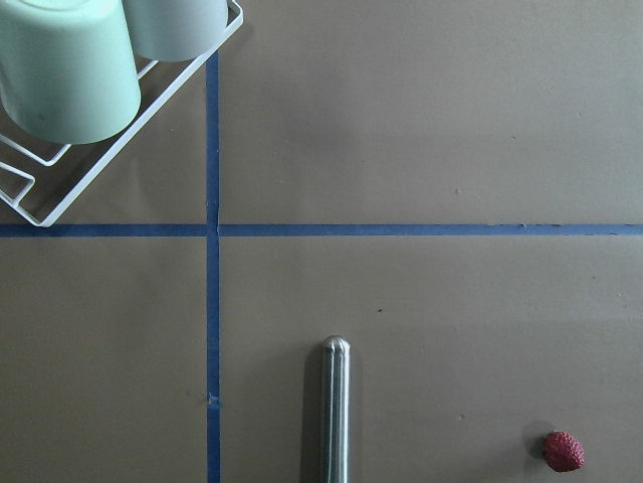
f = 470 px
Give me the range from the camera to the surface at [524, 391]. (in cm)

40.4 cm.

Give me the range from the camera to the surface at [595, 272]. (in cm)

41.7 cm.

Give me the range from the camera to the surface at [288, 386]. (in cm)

37.6 cm.

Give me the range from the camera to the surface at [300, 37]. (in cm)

38.4 cm.

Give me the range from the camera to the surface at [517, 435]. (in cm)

40.2 cm.

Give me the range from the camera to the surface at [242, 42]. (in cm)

37.8 cm.

